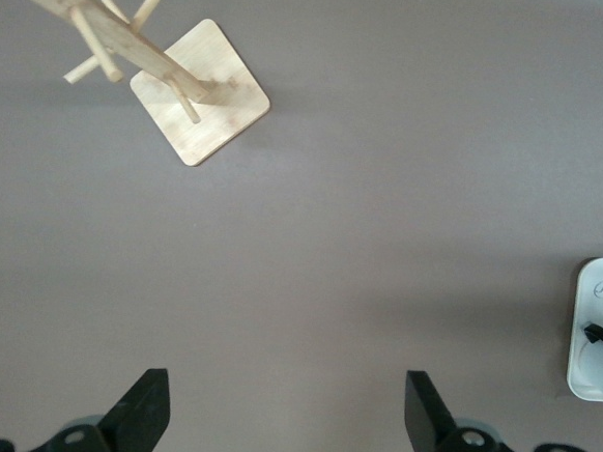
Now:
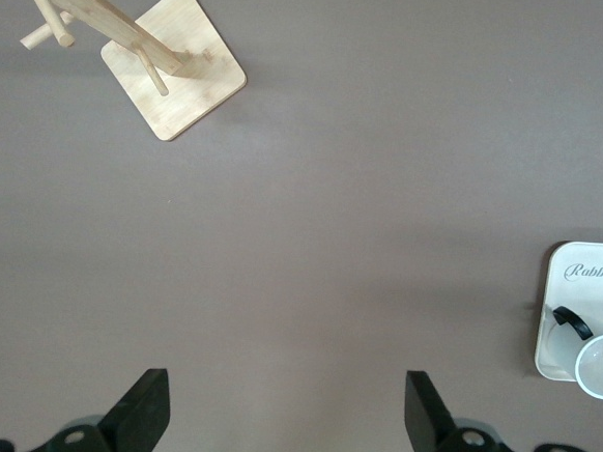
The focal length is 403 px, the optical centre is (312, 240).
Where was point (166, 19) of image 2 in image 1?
[192, 49]
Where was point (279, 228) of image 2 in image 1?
[303, 249]
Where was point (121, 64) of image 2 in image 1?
[150, 94]
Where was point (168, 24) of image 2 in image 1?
[194, 54]
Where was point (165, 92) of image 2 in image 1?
[197, 120]
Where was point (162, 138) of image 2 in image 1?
[188, 163]
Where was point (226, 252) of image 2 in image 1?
[251, 274]
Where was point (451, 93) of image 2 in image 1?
[472, 113]
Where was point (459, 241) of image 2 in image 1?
[485, 258]
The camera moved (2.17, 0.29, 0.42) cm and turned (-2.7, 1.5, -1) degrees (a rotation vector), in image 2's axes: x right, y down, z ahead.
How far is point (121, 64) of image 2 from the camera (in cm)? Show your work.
Same point in image 1: (150, 94)
Lens distortion: small
Without the rotation = (150, 94) rotated by (2.7, -1.5, 1) degrees = (137, 67)
Shift in x = 137 - 121 = 16 px
Pixels from centre = 137 - 312 = -175 px
Depth = (focal length * move right - pixels from centre * move ahead) / shift = (403 * 2.17 - (-175) * 0.42) / 16 = (874.51 - (-73.5)) / 16 = 948.01 / 16 = 59.3 cm
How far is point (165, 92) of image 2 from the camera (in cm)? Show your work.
Same point in image 1: (197, 120)
Lens distortion: small
Without the rotation = (197, 120) rotated by (2.7, -1.5, 1) degrees = (186, 96)
Shift in x = 186 - 165 = 21 px
Pixels from centre = 186 - 312 = -126 px
Depth = (focal length * move right - pixels from centre * move ahead) / shift = (403 * 2.17 - (-126) * 0.42) / 21 = (874.51 - (-52.92)) / 21 = 927.43 / 21 = 44.2 cm
